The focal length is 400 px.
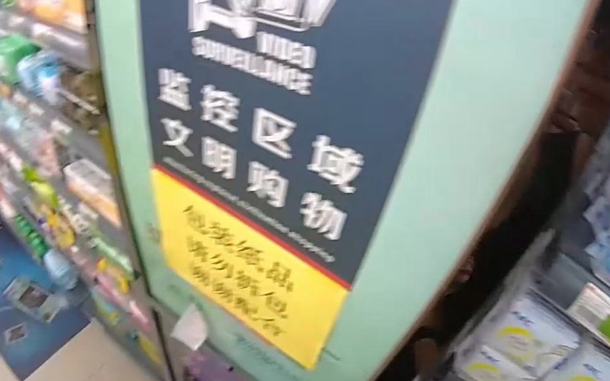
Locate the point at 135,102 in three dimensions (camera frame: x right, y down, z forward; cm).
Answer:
(-19.8, -11.0, 44.5)

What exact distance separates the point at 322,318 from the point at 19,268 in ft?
5.933

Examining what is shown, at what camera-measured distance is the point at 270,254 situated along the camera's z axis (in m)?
0.452

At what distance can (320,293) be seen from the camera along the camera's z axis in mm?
427

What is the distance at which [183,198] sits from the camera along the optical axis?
0.492m

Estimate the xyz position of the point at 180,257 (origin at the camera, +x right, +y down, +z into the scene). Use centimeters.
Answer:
(-18.3, 9.7, 56.9)

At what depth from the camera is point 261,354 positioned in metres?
0.595

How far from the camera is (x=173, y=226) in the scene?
21.10 inches

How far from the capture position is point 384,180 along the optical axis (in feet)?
1.032

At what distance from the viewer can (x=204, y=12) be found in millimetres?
323

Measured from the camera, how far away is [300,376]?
0.558m

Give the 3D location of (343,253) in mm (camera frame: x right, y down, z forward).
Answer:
(37, 59, 381)

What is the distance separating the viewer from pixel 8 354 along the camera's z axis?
126.1 centimetres
